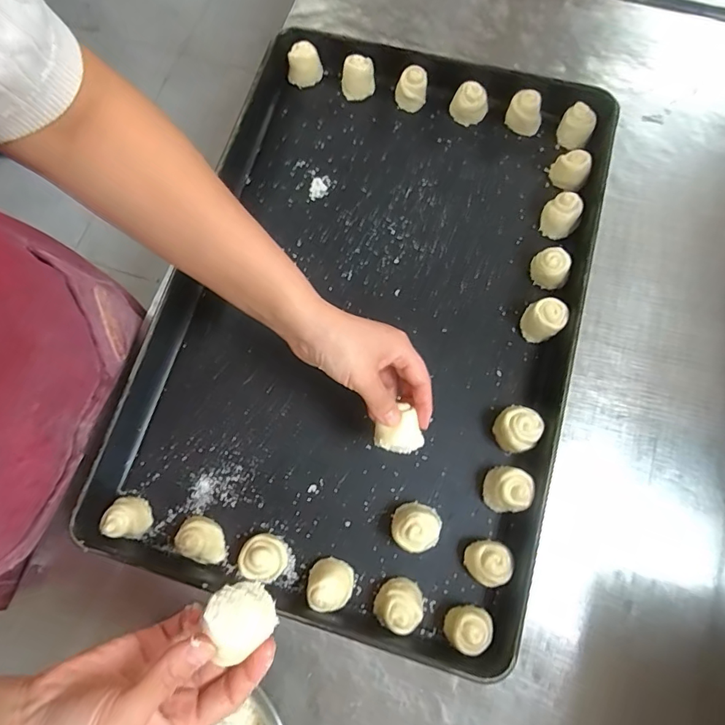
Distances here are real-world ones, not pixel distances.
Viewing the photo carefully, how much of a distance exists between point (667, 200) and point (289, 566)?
1.825ft

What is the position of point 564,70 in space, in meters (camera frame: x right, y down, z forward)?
(0.246, -0.355, 0.577)

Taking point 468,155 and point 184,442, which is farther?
point 468,155

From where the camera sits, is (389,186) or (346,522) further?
(389,186)

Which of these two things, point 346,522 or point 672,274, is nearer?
point 346,522

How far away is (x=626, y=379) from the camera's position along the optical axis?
479mm

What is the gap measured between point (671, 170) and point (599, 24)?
217 millimetres

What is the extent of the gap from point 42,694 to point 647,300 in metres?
0.589

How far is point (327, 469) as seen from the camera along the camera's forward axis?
467mm

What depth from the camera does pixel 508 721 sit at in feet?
1.324

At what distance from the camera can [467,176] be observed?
54.7 centimetres

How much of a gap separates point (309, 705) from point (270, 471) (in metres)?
0.204

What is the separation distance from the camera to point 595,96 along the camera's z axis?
0.501 metres

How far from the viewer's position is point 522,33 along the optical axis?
0.597m

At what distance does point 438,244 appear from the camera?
523mm

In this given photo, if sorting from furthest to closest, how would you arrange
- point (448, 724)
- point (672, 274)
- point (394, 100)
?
point (394, 100) > point (672, 274) > point (448, 724)

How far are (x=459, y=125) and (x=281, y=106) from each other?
0.707 feet

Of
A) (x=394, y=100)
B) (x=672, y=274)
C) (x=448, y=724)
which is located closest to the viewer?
(x=448, y=724)

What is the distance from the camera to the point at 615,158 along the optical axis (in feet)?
1.784

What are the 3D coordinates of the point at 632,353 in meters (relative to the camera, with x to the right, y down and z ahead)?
(0.276, -0.009, 0.486)

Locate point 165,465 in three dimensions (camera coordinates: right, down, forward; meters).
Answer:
(-0.196, 0.102, 0.471)

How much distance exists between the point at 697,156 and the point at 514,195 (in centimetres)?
21.2

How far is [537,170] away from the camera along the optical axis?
1.785ft
